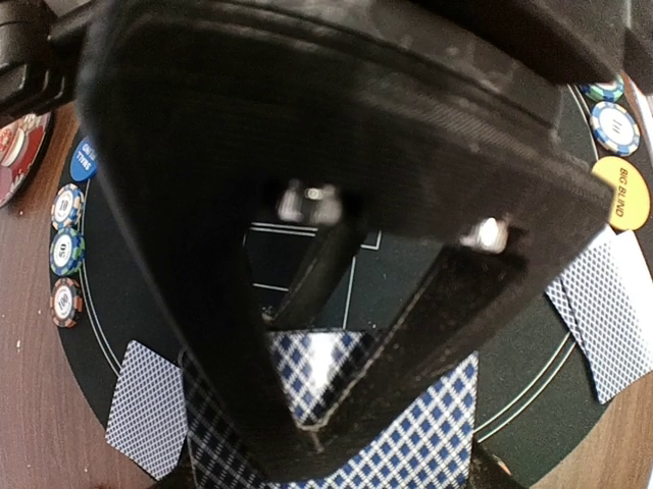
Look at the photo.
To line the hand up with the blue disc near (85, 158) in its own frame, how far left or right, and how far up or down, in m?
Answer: 0.224 meters to the left, 0.065 meters up
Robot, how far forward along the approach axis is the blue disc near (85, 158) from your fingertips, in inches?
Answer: roughly 7.4 inches
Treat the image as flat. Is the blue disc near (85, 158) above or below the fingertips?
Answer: above
